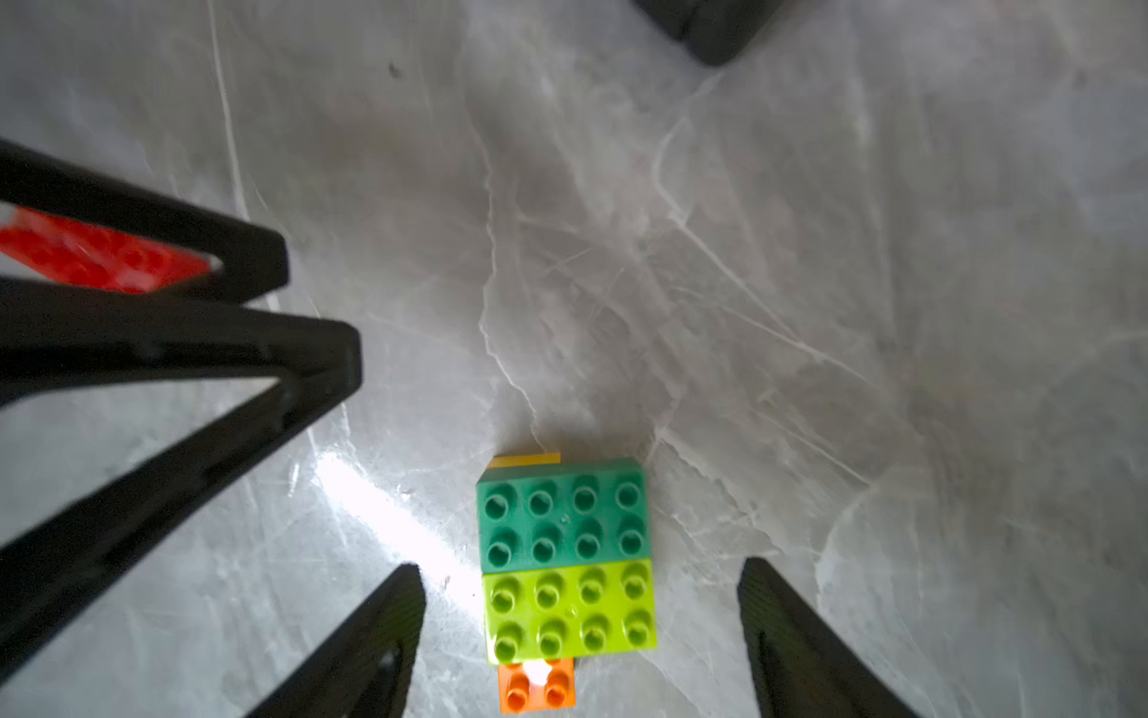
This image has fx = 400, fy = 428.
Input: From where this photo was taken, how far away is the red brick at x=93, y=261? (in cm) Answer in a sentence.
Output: From where the picture was taken, the red brick at x=93, y=261 is about 16.4 cm away.
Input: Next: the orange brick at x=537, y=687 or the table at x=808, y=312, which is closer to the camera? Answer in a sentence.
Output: Of the orange brick at x=537, y=687 and the table at x=808, y=312, nearest the camera position is the orange brick.
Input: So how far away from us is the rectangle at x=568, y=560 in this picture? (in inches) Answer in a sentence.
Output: The depth of the rectangle at x=568, y=560 is 5.9 in.
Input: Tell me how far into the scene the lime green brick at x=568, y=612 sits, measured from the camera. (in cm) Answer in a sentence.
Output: The lime green brick at x=568, y=612 appears at a camera distance of 15.0 cm.
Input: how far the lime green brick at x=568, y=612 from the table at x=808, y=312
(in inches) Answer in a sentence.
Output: The lime green brick at x=568, y=612 and the table at x=808, y=312 are 6.5 in apart.
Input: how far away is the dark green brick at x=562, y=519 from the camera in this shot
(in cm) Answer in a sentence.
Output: Seen from the camera, the dark green brick at x=562, y=519 lies at a depth of 15.1 cm.
